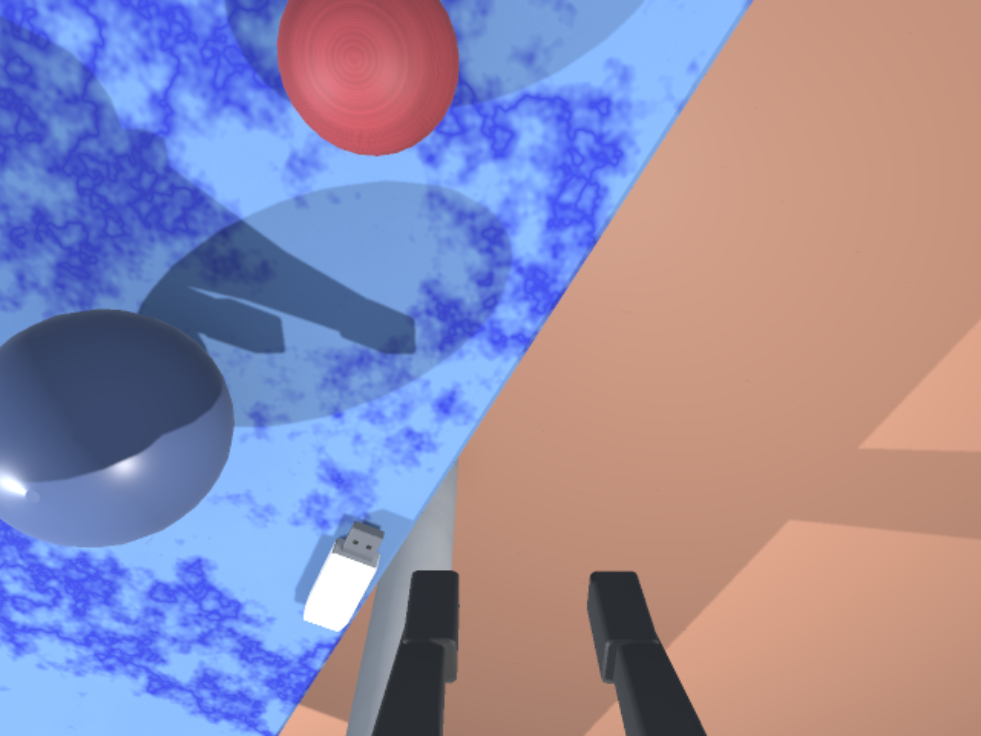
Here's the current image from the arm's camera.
What's the vertical misalignment between the gripper heading and the ball near (95,428), seen in the wrist cam? Answer: 2.3 cm up
In the tool frame, where vertically is the ball near (368,69) compared with the gripper's line of pointing? Answer: 10.1 cm up
Estimate how much forward motion is left before the fingertips come level with the ball near (368,69). Answer: roughly 4.5 cm
